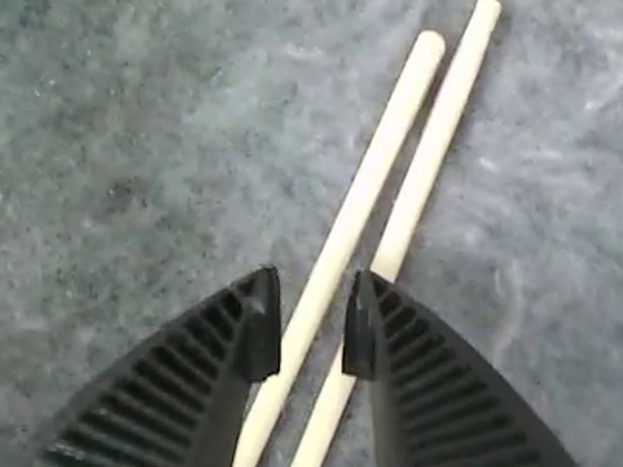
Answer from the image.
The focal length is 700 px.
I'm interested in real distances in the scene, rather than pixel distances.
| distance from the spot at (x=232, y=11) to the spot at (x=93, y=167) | 4.9 centimeters |
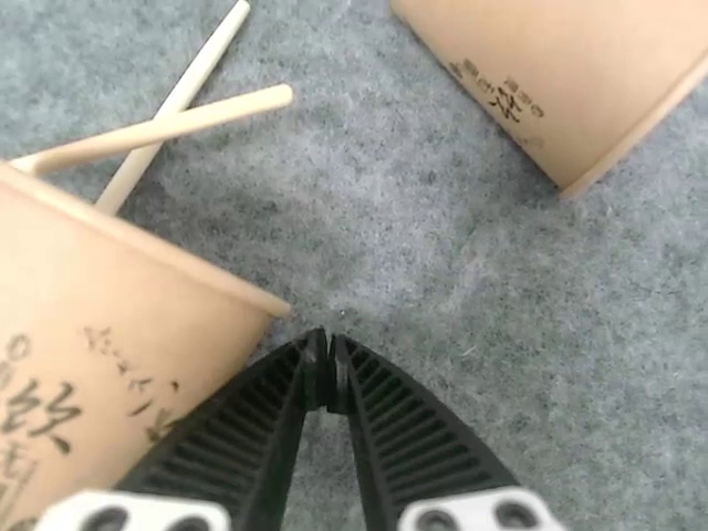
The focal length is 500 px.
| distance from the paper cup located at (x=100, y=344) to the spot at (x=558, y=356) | 12.7 centimeters |
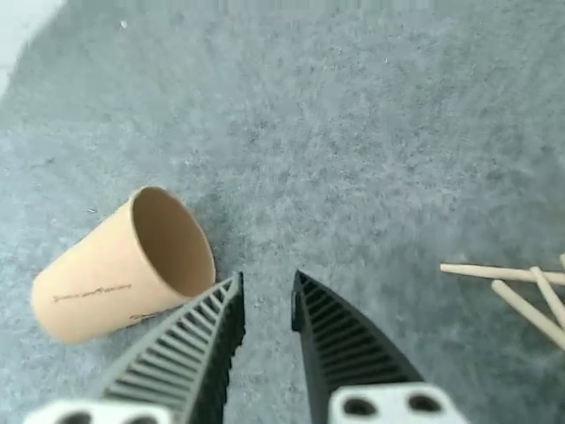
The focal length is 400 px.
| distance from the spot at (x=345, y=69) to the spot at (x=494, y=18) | 9.9 centimeters |
